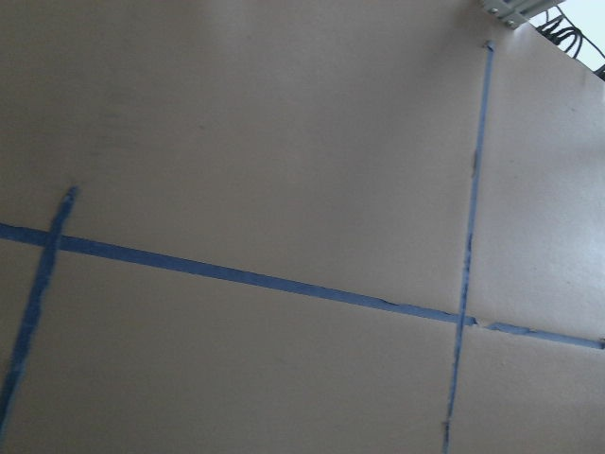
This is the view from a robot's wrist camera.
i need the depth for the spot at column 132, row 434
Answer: Depth: 30.3 centimetres.
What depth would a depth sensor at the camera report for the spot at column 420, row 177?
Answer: I'd estimate 44.8 centimetres.
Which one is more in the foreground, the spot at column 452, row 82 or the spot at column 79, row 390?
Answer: the spot at column 79, row 390
